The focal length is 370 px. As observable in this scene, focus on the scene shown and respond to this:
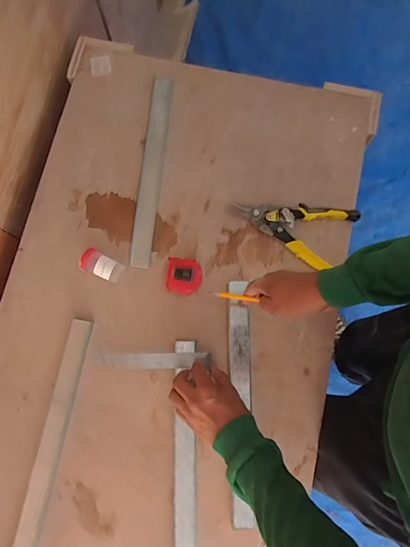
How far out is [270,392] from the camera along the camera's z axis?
640mm

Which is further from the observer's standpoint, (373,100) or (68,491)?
(373,100)

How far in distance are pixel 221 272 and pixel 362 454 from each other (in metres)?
0.357

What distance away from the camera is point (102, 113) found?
2.394ft

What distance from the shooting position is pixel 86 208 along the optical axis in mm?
704

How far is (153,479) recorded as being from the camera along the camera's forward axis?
61.4cm

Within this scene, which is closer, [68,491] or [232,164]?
[68,491]

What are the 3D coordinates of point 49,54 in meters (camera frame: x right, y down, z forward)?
(-0.305, -0.429, 0.728)

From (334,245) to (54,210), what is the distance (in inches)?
20.68

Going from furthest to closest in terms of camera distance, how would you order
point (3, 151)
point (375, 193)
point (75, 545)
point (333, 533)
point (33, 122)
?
point (375, 193)
point (33, 122)
point (3, 151)
point (75, 545)
point (333, 533)

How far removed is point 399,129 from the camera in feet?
4.623

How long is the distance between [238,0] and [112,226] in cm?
134.4

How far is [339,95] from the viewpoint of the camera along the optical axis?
2.416 ft

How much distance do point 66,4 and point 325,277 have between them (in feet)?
2.421

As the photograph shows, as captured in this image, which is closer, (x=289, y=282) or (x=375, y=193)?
(x=289, y=282)

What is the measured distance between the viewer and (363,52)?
4.872ft

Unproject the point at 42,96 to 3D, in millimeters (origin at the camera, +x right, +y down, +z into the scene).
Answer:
(-322, -351, 739)

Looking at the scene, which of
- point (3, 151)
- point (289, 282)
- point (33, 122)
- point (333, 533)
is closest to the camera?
point (333, 533)

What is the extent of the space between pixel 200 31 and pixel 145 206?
48.40 inches

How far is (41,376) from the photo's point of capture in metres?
0.658

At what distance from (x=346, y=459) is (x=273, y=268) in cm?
32.2

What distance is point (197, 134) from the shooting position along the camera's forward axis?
2.383 feet

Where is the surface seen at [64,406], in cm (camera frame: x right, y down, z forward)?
(-23.3, 22.1, 61.8)
